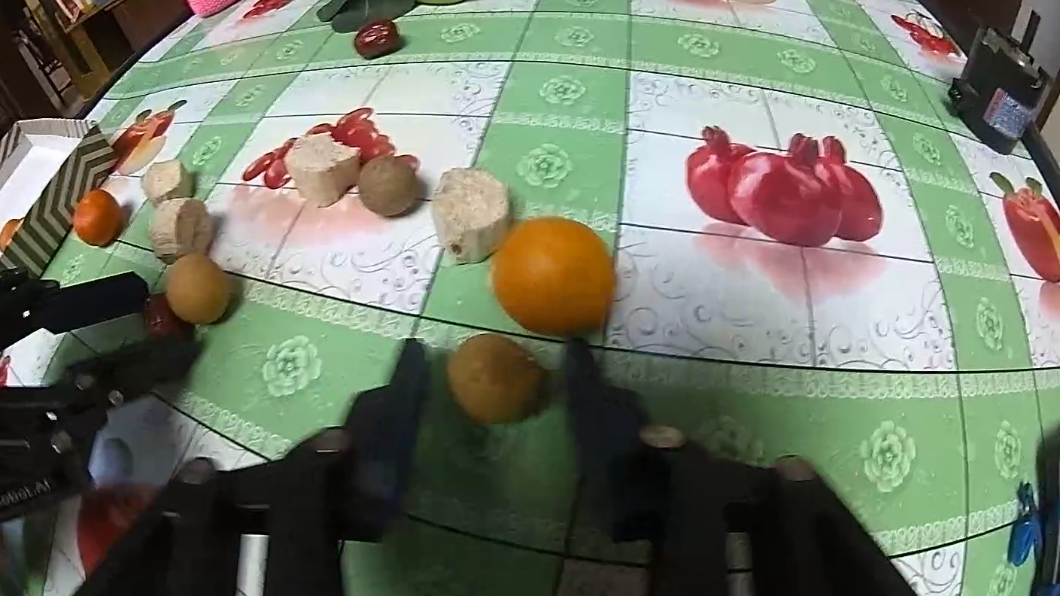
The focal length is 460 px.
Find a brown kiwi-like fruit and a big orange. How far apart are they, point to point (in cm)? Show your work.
Brown kiwi-like fruit: pixel (492, 378), depth ~ 10.9 cm
Big orange: pixel (554, 275), depth ~ 11.7 cm
Difference across the image ~ 2.9 cm
Depth difference = 11.7 - 10.9 = 0.8 cm
Straight-line distance = sqrt(difference across the image**2 + depth difference**2) = sqrt(2.9**2 + 0.8**2) = 3.0 cm
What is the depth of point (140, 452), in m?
0.121
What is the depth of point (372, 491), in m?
0.071
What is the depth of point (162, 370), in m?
0.134
